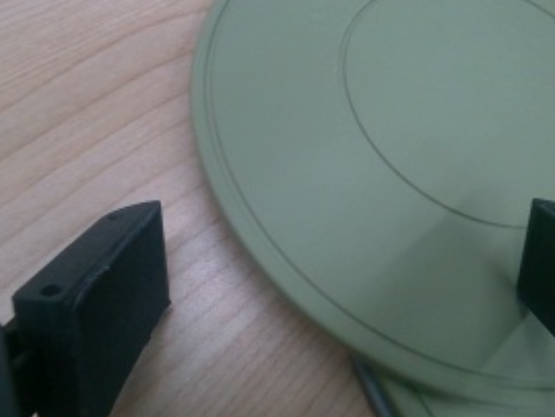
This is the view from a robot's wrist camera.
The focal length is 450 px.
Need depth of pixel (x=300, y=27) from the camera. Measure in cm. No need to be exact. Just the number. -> 11
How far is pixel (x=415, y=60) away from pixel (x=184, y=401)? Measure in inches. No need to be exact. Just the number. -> 4
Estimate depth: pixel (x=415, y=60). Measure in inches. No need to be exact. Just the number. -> 5
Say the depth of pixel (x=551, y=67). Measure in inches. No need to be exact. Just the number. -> 5
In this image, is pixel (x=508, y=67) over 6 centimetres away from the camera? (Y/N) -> Y.
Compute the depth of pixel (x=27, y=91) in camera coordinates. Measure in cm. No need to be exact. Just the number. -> 12
